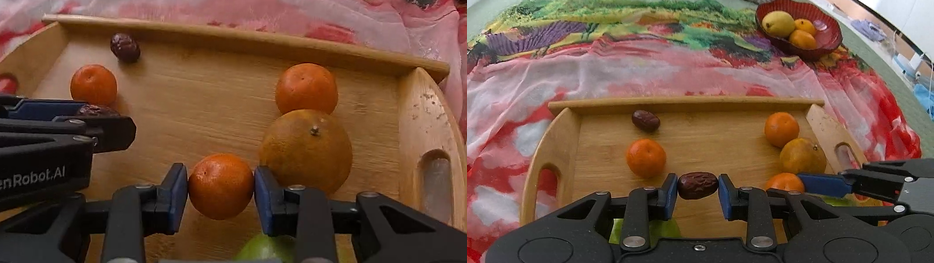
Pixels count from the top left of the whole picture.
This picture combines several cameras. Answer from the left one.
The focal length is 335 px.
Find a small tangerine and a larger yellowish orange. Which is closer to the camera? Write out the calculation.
Small tangerine: at (220, 186), depth ~ 13.3 cm
Larger yellowish orange: at (305, 150), depth ~ 15.8 cm
Comparison: 13.3 < 15.8
Answer: small tangerine
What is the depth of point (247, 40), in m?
0.25
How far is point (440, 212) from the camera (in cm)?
15.4
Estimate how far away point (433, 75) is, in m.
0.21
